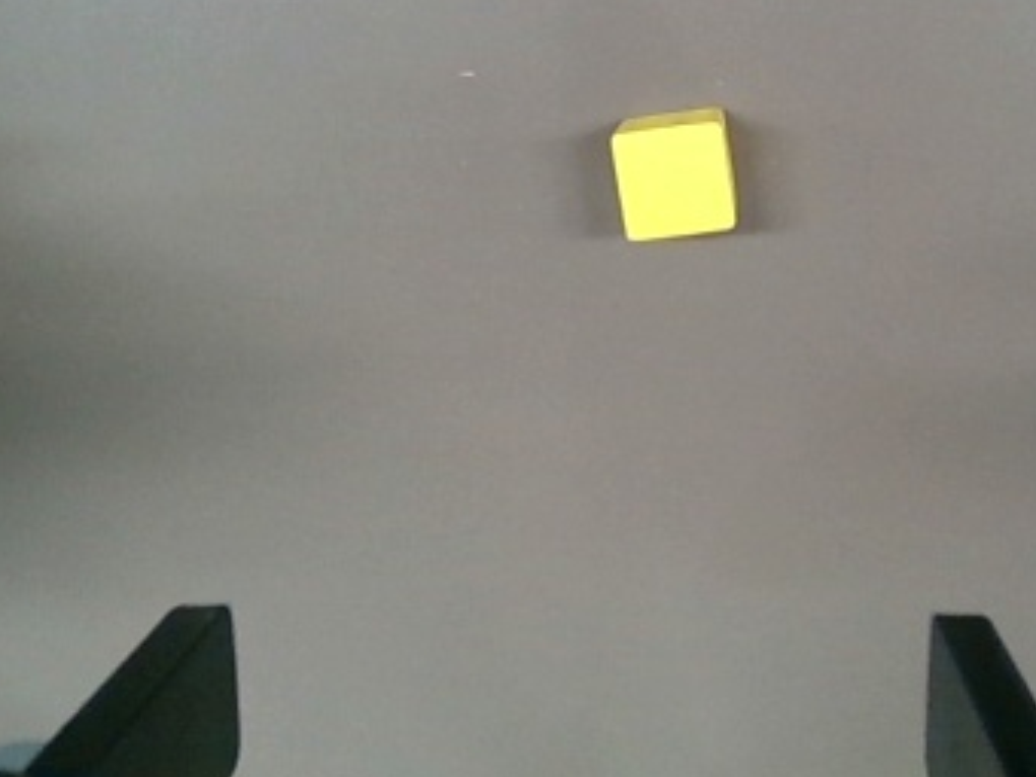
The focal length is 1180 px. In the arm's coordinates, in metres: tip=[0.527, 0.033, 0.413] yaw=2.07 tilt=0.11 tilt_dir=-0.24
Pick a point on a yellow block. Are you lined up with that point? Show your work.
Yellow block: pixel (674, 156)
Where the gripper would land: (702, 183)
Gap right in the picture: about -0.013 m
Gap up in the picture: about 0.013 m
Picture right, in the arm's axes = (cos(yaw), sin(yaw)) = (cos(2.07), sin(2.07)) = (-0.479, 0.878)
Picture up, in the arm's axes = (-sin(yaw), cos(yaw)) = (-0.878, -0.479)
Move = gap right * picture right + gap up * picture up = -0.013 * (-0.479, 0.878) + 0.013 * (-0.878, -0.479) = (-0.005, -0.018) m
Goal = tip + move = (0.527, 0.033) + (-0.005, -0.018) = (0.522, 0.015) m
Distance to move = sqrt((-0.005)^2 + (-0.018)^2) = 0.019 m
Lined up (within 0.02 m)? 0.019 < 0.02, so yes
